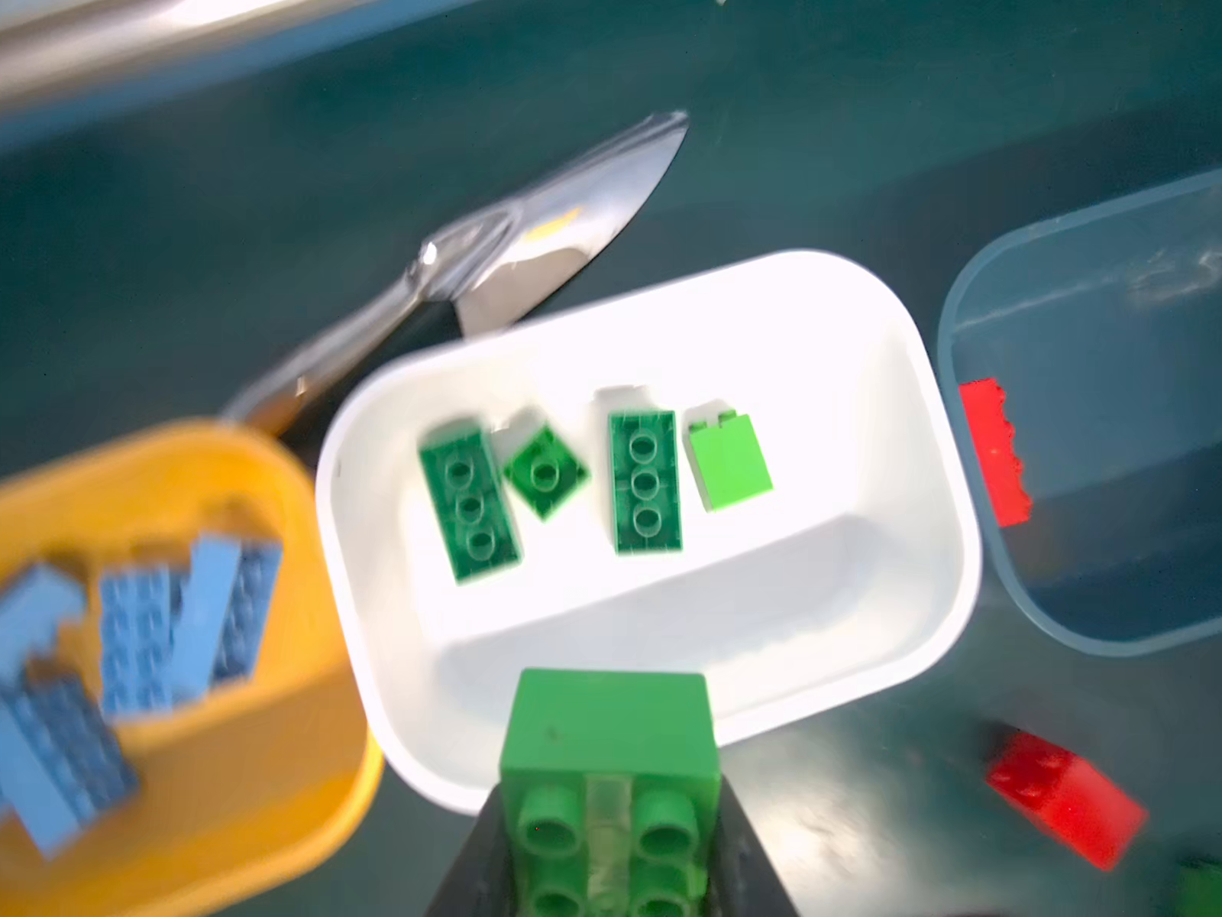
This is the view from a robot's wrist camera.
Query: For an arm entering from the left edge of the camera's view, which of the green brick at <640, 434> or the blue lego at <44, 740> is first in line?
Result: the blue lego
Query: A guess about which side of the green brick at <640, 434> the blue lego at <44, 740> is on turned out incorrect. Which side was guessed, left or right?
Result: right
